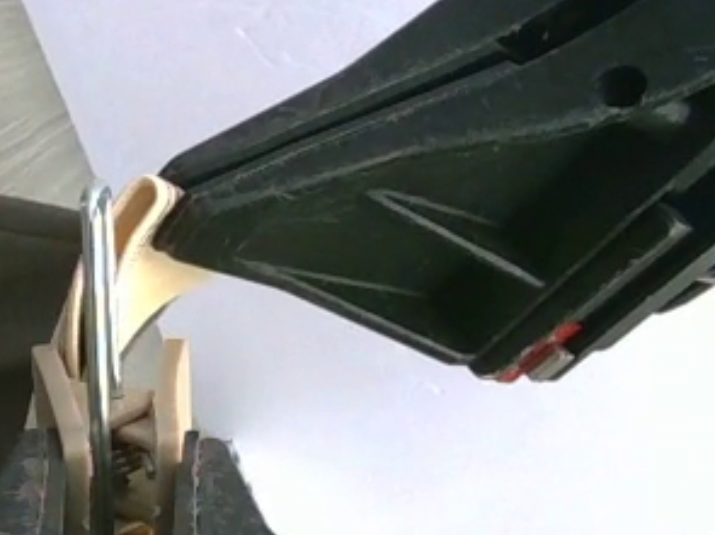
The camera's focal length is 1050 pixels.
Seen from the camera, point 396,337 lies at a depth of 0.218 m.
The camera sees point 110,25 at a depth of 0.770 m.
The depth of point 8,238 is 0.224 m.
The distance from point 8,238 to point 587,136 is 0.120 m.
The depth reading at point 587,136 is 0.211 m.
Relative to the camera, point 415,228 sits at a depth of 0.206 m.
